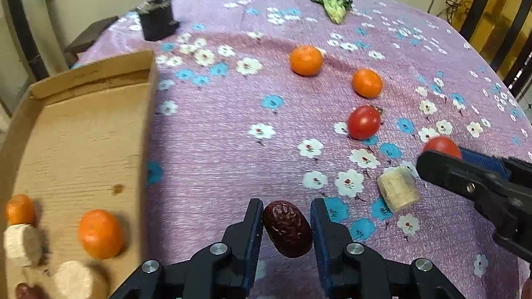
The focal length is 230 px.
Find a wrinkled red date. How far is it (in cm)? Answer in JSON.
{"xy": [288, 228], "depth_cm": 10.8}
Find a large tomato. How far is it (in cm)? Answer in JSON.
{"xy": [364, 119], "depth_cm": 18.8}
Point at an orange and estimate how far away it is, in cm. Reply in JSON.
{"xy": [306, 57], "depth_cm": 23.2}
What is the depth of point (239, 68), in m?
0.247
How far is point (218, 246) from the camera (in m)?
0.079
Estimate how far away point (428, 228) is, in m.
0.155
